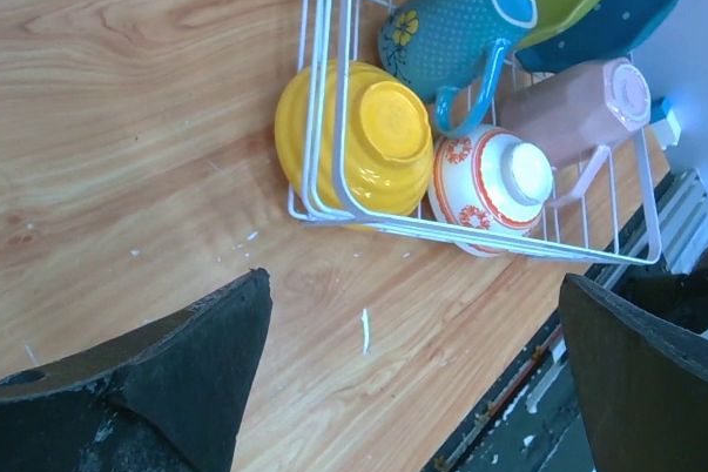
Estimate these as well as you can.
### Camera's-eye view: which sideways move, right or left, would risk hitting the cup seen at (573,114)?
right

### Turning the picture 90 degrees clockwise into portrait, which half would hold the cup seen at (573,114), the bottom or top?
bottom

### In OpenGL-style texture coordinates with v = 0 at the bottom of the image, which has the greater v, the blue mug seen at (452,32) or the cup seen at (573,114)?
the blue mug

